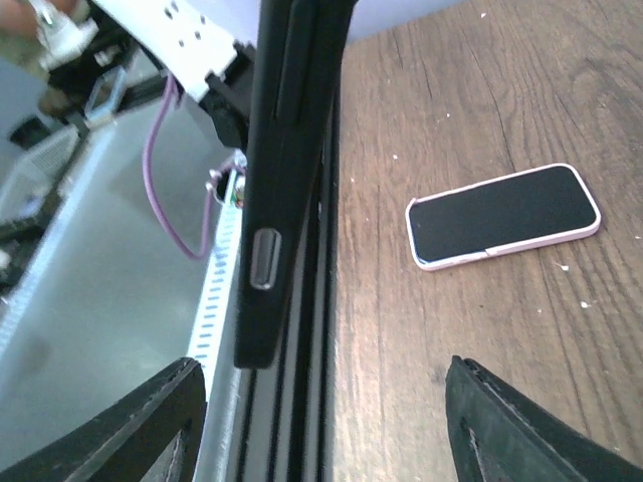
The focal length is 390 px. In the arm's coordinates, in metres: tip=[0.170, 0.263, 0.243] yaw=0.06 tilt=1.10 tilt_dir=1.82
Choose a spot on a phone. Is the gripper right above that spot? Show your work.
Phone: pixel (541, 206)
Going straight down, the gripper lands at: (444, 475)
Error right in the image ≈ 0.116 m
Error up in the image ≈ 0.193 m
Image right, in the arm's axes = (cos(yaw), sin(yaw)) = (cos(0.06), sin(0.06)) = (0.998, 0.060)
Image up, in the arm's axes = (-sin(yaw), cos(yaw)) = (-0.060, 0.998)
Move = error right × image right + error up × image up = 0.116 × (0.998, 0.060) + 0.193 × (-0.060, 0.998) = (0.104, 0.200) m
Goal = tip + move = (0.170, 0.263) + (0.104, 0.200) = (0.274, 0.463) m
Length of the move = √(0.104² + 0.200²) = 0.225 m
Lined up (within 0.02 m)? 0.225 ≥ 0.02, so no
